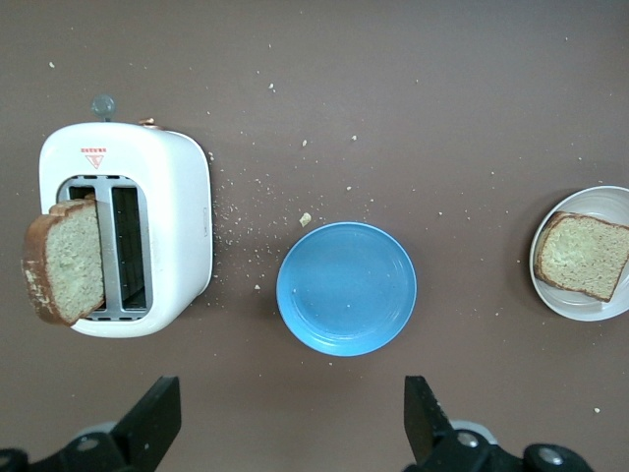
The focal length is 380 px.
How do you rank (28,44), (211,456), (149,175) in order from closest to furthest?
1. (149,175)
2. (28,44)
3. (211,456)

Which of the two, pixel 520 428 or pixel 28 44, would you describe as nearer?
pixel 28 44

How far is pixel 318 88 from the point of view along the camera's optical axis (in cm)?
50.9

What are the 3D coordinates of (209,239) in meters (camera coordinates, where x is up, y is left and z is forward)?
(0.001, 0.148, 0.520)

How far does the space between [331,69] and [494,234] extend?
1.075 ft

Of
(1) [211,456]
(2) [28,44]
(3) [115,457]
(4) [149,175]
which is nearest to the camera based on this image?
(3) [115,457]

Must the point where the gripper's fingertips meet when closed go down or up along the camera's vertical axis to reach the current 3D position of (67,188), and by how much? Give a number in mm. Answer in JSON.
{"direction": "up", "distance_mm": 113}

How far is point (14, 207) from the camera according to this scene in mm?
527

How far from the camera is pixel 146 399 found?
12.9 centimetres

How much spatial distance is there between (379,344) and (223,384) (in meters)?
0.25

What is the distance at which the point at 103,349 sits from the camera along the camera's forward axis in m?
0.57

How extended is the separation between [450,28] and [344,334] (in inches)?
17.62

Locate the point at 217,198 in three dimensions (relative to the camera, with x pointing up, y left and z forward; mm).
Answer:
(59, 140, 532)

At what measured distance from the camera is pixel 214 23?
1.609 ft

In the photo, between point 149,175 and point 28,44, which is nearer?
point 149,175

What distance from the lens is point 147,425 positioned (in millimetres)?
121

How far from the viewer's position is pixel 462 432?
0.355ft

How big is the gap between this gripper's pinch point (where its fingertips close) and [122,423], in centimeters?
7.0

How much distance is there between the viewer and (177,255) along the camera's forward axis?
0.40 metres

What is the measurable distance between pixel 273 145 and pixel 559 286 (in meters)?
0.45

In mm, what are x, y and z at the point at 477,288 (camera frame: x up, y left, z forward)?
(-72, -238, 567)

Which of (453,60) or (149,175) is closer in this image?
(149,175)

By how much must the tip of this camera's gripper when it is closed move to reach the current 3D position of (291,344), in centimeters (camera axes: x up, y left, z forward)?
(-9.6, 3.0, 41.2)

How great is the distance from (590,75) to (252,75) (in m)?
0.46

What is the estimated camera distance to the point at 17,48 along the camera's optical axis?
1.606 ft

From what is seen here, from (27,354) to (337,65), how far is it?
0.62 m

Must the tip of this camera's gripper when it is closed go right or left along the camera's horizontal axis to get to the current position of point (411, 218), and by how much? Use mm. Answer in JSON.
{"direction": "right", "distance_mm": 144}
